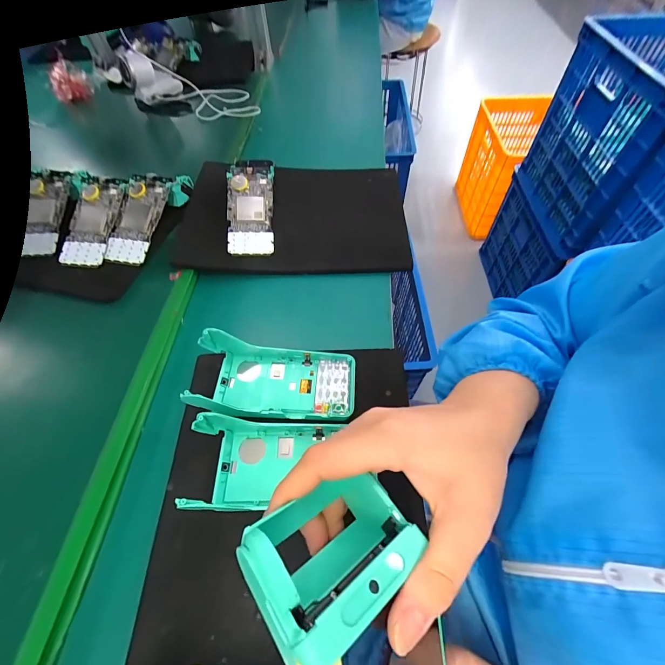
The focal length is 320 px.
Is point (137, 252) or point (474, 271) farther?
point (474, 271)

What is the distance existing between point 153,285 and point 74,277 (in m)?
0.11

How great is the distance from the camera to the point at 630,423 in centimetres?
19.0

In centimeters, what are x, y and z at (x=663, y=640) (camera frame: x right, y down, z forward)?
(14.5, 13.5, 14.0)

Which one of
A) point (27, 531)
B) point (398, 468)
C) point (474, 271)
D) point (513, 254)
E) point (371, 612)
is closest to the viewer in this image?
point (371, 612)

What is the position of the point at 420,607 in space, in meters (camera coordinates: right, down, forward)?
(0.037, 0.116, 0.135)

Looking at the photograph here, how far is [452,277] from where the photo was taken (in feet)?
5.25

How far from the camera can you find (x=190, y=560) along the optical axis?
274 millimetres

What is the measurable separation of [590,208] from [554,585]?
960 mm

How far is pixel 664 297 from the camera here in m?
0.19

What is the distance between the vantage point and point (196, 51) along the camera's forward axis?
797 mm

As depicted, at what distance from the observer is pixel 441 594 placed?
0.14m

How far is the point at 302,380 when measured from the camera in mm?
362

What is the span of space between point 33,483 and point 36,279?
33.94 inches

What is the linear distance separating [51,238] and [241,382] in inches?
14.94

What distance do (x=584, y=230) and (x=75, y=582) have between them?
1150 millimetres

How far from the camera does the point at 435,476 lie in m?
0.17

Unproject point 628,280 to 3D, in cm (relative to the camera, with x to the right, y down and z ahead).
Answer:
(21.3, -3.8, 23.0)

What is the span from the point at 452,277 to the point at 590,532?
1.54m

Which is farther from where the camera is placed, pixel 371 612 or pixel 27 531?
pixel 27 531

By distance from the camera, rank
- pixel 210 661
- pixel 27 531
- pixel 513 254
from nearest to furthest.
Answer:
pixel 210 661 < pixel 27 531 < pixel 513 254

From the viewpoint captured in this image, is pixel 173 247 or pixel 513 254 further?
pixel 513 254

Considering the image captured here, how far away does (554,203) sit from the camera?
3.198 feet
